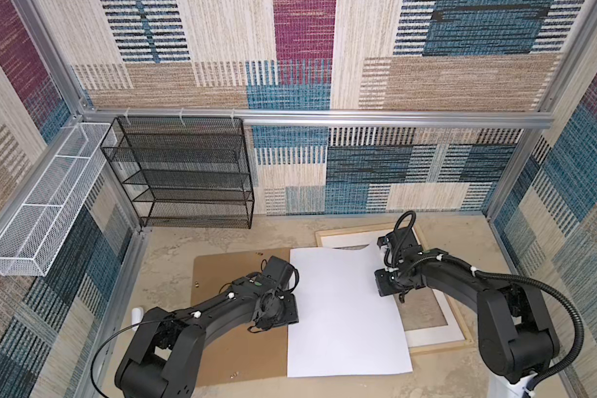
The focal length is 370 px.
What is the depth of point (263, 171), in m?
1.141
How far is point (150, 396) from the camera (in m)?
0.484
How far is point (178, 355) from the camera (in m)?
0.490
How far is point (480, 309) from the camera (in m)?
0.558
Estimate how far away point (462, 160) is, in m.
1.120
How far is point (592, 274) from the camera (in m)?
0.849
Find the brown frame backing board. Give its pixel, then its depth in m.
(215, 269), 1.131 m
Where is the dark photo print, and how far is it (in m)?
(344, 328), 0.957 m
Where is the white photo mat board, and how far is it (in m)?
(418, 337), 0.971 m
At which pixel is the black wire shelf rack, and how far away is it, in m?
(177, 171), 1.126 m
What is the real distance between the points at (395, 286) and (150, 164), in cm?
79.5
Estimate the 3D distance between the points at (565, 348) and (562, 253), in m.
0.243
